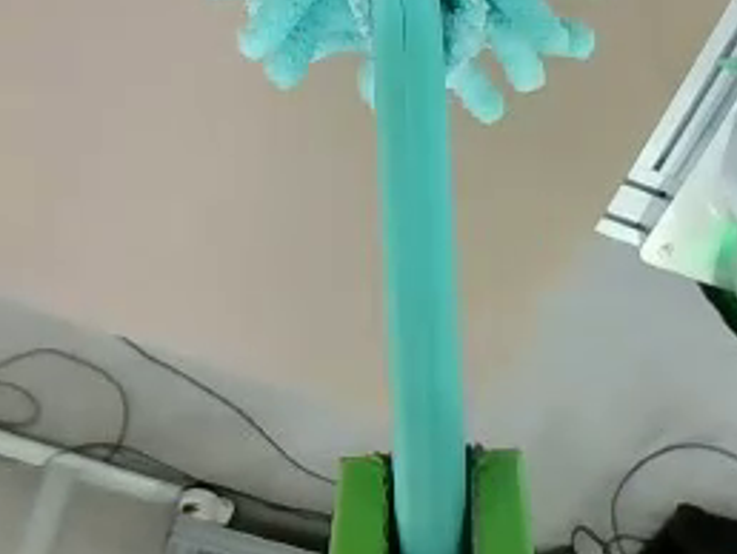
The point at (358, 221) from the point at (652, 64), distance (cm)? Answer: 17.0 centimeters.
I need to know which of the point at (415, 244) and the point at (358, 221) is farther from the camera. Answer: The point at (358, 221).
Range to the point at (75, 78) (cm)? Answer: 49.1 centimeters.
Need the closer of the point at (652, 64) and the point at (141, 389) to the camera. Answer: The point at (652, 64).
